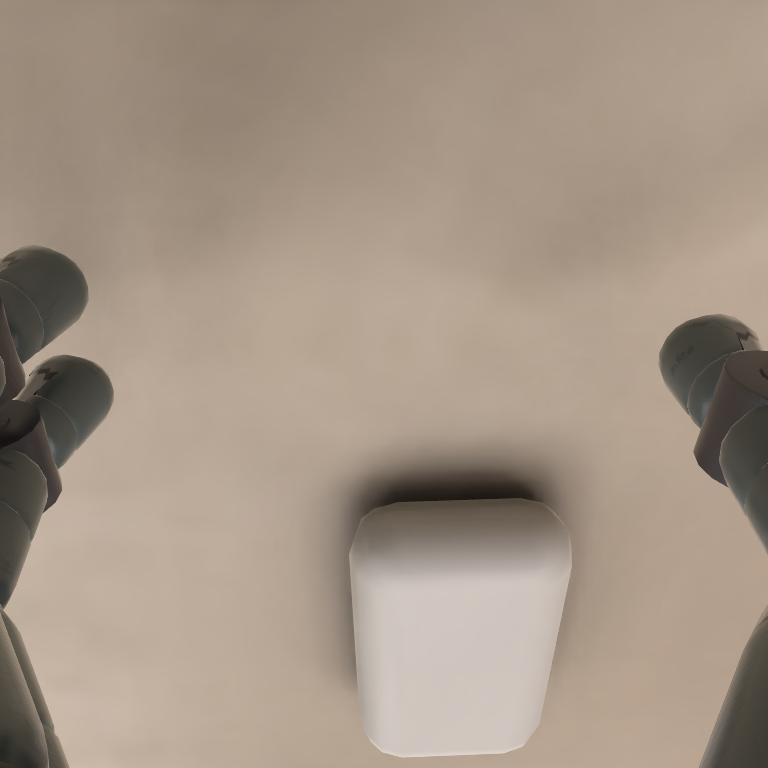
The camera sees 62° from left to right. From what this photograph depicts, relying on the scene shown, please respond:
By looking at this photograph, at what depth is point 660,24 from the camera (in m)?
0.129

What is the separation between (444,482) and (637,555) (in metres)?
0.074

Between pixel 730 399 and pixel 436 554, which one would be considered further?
pixel 436 554

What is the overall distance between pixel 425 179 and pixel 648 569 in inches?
6.03

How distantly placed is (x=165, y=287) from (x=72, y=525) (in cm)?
9.0

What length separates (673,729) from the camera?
10.73 inches

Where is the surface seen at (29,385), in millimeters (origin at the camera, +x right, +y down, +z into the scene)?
(-68, 0, 123)

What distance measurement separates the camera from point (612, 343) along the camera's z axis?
169mm

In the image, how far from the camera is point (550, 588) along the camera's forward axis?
0.584ft

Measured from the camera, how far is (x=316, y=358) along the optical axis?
0.554 feet

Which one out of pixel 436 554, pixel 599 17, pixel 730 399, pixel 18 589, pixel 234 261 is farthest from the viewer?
pixel 18 589

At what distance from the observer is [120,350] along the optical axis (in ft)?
0.544

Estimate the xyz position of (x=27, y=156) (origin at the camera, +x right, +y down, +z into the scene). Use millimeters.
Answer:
(-77, -49, 139)

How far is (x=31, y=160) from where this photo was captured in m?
0.140

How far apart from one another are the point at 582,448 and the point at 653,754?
183 millimetres

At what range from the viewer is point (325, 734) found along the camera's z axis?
0.266 meters

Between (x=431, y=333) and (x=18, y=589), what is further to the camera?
(x=18, y=589)

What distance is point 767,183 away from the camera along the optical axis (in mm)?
147

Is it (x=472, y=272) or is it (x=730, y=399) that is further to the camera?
(x=472, y=272)

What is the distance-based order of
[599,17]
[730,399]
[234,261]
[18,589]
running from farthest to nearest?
1. [18,589]
2. [234,261]
3. [599,17]
4. [730,399]

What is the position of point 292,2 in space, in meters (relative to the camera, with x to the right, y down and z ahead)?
(-0.018, -0.074, 0.125)

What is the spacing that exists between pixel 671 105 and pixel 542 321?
0.182ft

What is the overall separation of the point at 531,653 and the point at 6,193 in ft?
0.605
